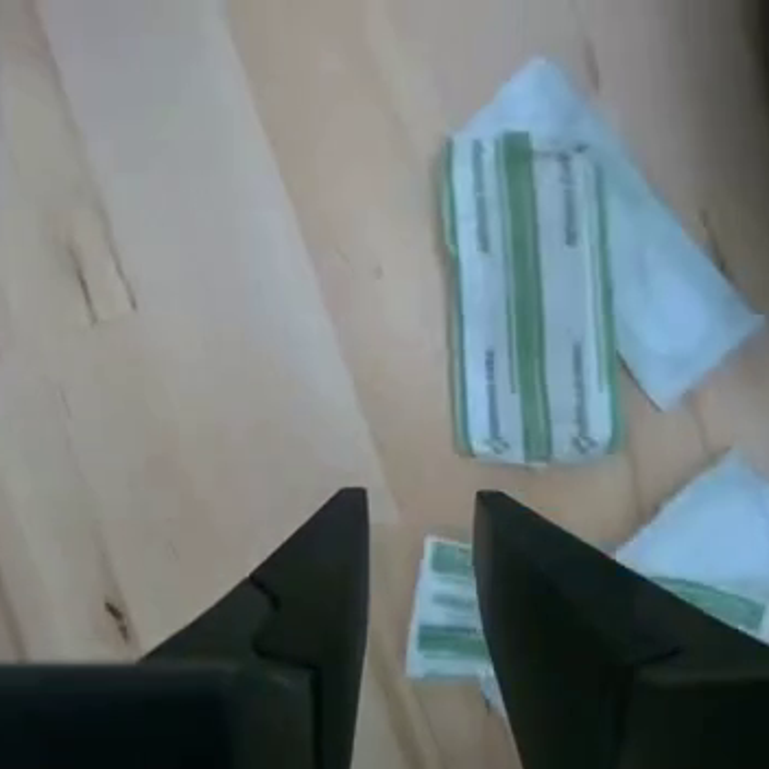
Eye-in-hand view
Q: Quick check: width of the slim green-white strip packet at pixel (525,199)?
A: approximately 4.1 centimeters
Q: Estimate depth: the slim green-white strip packet at pixel (525,199).
A: approximately 18.3 centimeters
Q: Need the slim green-white strip packet at pixel (525,199)'s length.
A: approximately 8.6 centimeters
